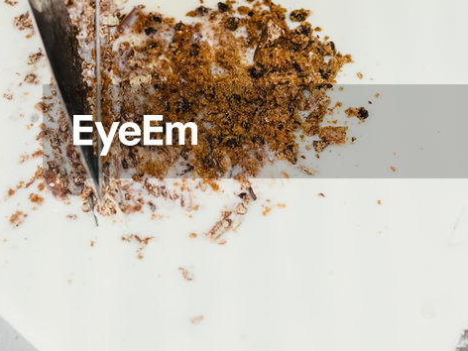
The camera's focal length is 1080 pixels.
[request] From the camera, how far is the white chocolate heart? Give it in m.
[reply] 0.57 m.
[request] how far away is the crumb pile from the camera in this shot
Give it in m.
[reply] 0.60 m.
